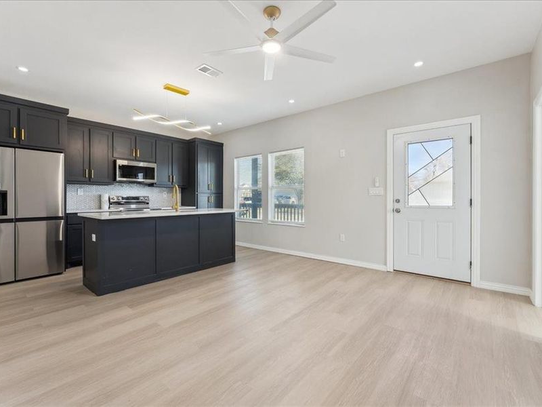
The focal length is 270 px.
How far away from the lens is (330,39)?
2.72 m

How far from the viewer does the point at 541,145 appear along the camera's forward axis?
8.99 ft

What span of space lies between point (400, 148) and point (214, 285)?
10.6 feet

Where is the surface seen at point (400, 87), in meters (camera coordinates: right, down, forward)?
(1.89, -1.69, 3.90)

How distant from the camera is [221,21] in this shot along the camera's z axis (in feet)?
7.96

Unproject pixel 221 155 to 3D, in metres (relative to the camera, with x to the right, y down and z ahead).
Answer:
(-1.24, -1.20, 6.66)

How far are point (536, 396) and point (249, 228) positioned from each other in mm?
4979

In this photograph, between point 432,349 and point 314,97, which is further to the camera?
point 314,97

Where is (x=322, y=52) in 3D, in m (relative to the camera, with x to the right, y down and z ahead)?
(0.58, -1.69, 2.98)

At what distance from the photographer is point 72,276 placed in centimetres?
385

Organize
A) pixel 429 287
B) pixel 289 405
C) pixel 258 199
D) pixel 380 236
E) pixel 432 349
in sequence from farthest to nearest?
pixel 258 199 > pixel 380 236 > pixel 429 287 > pixel 432 349 > pixel 289 405

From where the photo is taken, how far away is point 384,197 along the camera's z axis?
4062mm

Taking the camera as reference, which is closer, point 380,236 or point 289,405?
point 289,405

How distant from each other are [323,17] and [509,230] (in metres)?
3.14

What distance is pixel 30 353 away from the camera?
1.89m

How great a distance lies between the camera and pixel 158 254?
356 centimetres

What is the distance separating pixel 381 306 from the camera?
2.74 meters

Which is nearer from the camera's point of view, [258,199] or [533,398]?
[533,398]

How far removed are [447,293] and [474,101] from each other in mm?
2377

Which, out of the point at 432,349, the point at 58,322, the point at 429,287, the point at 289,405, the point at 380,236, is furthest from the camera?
the point at 380,236

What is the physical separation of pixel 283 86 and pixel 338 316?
3.13 m

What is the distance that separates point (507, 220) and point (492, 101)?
1439 mm

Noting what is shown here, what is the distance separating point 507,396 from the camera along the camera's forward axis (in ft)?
4.97
